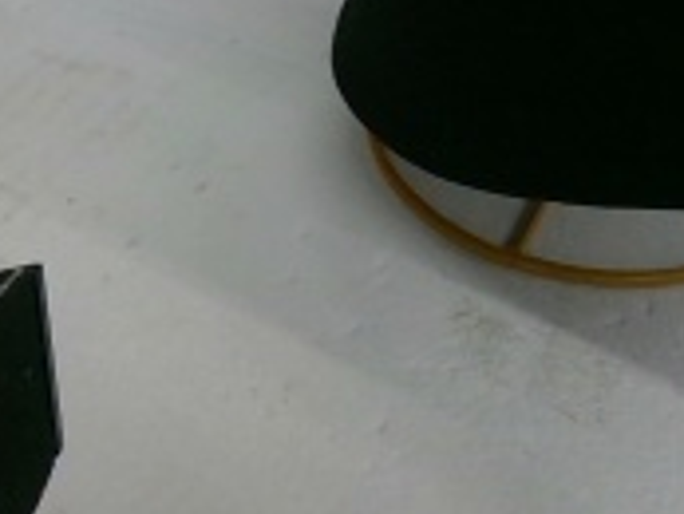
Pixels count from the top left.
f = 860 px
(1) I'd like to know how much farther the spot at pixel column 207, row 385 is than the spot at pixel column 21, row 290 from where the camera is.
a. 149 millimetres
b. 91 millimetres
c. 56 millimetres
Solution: a.
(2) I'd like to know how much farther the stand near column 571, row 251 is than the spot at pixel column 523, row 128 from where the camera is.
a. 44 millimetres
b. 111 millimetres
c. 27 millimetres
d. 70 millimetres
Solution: a.
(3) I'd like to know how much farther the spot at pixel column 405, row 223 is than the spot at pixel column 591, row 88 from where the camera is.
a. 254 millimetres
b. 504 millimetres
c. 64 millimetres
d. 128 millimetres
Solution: c.
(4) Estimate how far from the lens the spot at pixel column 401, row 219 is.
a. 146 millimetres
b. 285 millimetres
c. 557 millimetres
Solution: b.
